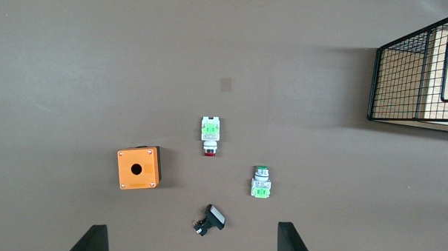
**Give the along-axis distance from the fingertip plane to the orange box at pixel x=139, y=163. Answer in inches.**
15.5 in in the pointing direction.

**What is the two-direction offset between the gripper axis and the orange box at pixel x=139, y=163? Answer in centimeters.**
It's 13.5 cm to the left and 5.4 cm down in the gripper's frame.

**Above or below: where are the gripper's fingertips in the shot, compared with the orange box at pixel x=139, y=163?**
In the shot, the gripper's fingertips are below the orange box at pixel x=139, y=163.

